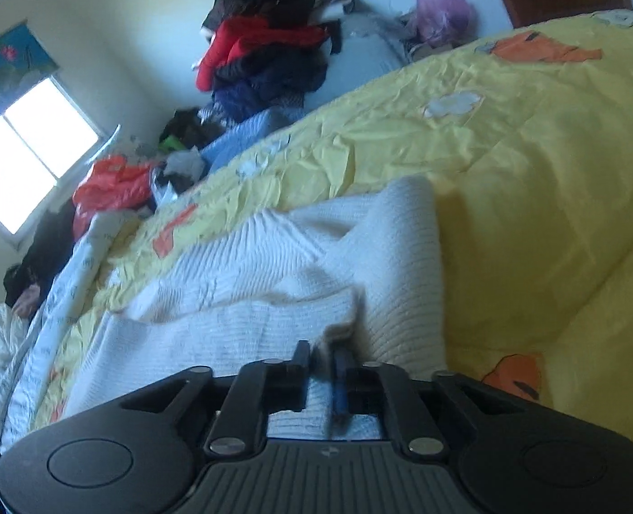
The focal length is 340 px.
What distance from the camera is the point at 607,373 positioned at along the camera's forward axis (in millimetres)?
80

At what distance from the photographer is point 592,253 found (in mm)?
111

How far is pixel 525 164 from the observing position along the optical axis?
16.8 centimetres

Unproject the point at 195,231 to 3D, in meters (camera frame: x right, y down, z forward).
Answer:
(-0.157, -0.034, 0.422)

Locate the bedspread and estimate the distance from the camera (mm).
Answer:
[558,192], 142 mm

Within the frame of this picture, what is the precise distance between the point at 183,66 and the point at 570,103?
2929 millimetres

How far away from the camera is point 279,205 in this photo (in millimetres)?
329

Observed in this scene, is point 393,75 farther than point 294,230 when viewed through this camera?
Yes

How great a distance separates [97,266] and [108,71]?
2.74 metres

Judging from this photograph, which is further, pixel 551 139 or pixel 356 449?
pixel 551 139

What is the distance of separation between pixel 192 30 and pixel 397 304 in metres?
2.83

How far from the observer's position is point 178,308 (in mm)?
299

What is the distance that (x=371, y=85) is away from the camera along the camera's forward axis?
438 millimetres

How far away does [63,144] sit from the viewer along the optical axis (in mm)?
1943

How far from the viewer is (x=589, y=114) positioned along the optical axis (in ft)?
0.52

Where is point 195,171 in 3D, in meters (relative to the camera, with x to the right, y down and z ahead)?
(-0.308, -0.219, 0.808)

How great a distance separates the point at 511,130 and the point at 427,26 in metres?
1.80

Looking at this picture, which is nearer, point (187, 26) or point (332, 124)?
point (332, 124)

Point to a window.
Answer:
(24, 156)
